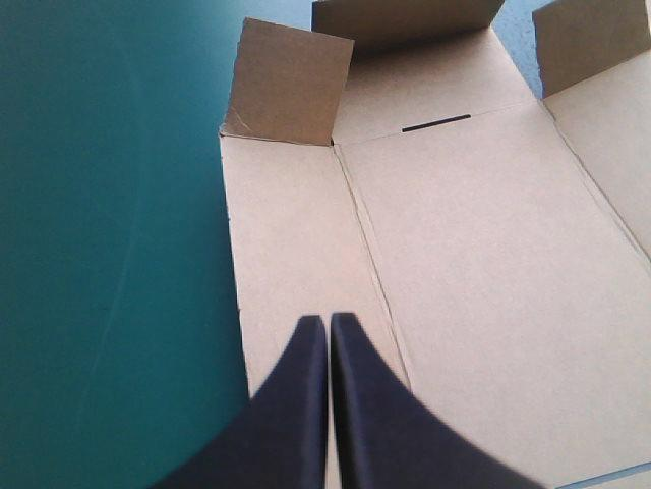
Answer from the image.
What distance separates the point at (394, 44) from the camera (centimeters)? 45.0
Compare the point at (395, 443) with the point at (360, 287): which one is closer to the camera? point at (395, 443)
From the viewpoint of this shot, is the point at (601, 32) under 20cm away? (Y/N) N
How far from the camera would you say the point at (315, 292) is (centimeters)? 32.3
Would the point at (356, 34) be more than 63cm from the camera in this shot? (Y/N) N
Depth reading at the point at (196, 224) (centimeters)? 38.3
From the point at (395, 443), how far is the point at (356, 34) (centimeters)? 39.7
Using depth, how far is the point at (394, 44) from the point at (315, 292) (centimeters)? 24.9
